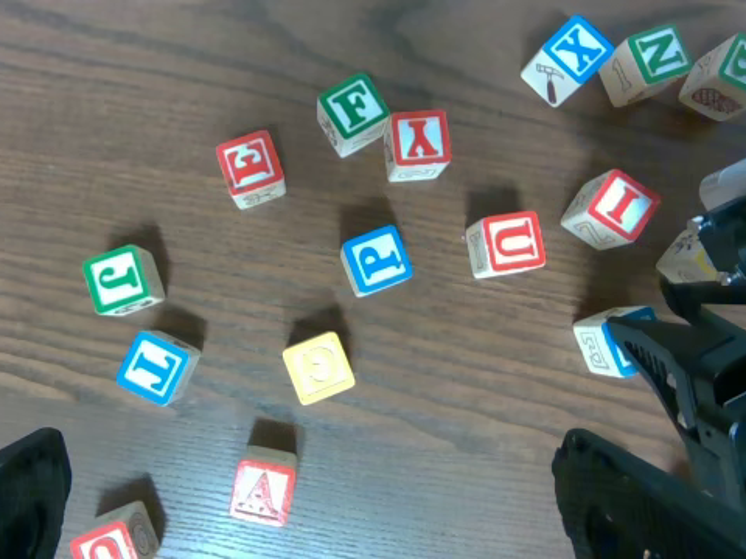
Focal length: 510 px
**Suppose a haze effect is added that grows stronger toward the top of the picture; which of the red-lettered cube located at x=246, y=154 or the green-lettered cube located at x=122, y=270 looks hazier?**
the red-lettered cube

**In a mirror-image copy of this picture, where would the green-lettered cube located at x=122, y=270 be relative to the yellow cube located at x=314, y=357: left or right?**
right

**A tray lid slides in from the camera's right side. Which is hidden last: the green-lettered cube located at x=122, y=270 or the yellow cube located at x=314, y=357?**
the green-lettered cube

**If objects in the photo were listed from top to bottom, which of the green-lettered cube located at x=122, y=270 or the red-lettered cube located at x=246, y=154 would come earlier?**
the red-lettered cube

